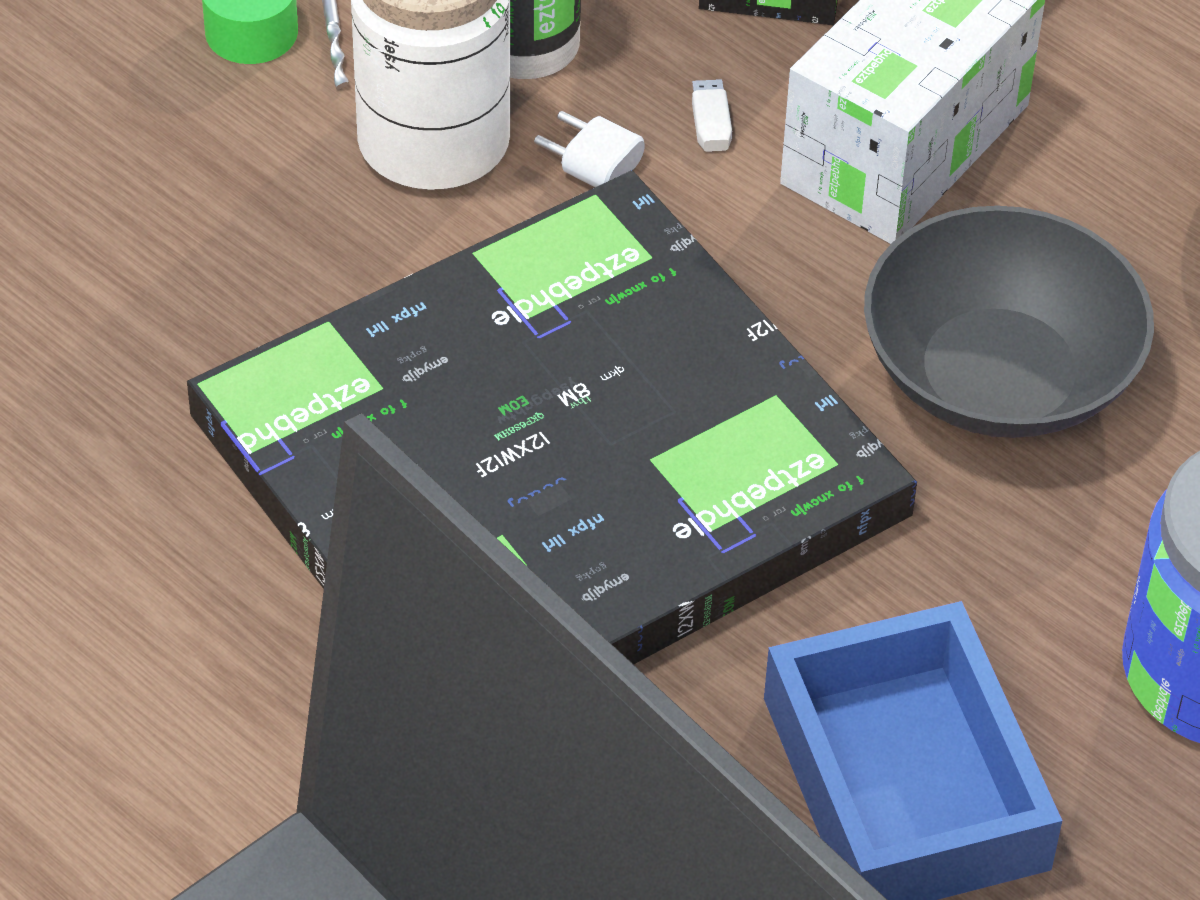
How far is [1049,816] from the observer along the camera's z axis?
140.3cm

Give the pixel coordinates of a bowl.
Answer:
(1008, 320)

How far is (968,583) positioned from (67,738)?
381mm

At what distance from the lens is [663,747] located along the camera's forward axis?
120.3cm

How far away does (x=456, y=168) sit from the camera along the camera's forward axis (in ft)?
5.376

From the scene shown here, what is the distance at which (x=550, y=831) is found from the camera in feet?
4.207

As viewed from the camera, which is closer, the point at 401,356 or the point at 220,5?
the point at 401,356

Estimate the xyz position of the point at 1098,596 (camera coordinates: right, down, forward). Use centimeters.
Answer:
(21.0, 6.2, 151.5)

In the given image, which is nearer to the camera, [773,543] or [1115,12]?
[773,543]

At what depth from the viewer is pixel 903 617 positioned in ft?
4.796

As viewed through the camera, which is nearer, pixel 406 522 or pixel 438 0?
pixel 406 522

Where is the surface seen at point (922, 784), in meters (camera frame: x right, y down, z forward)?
(0.130, 0.135, 1.450)

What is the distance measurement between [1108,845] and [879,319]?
10.51 inches

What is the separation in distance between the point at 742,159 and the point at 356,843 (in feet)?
1.402

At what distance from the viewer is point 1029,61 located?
1.666m

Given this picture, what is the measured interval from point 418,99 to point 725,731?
1.081ft

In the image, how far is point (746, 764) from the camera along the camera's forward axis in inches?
57.41

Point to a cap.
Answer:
(250, 28)

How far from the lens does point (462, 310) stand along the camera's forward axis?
5.170 ft
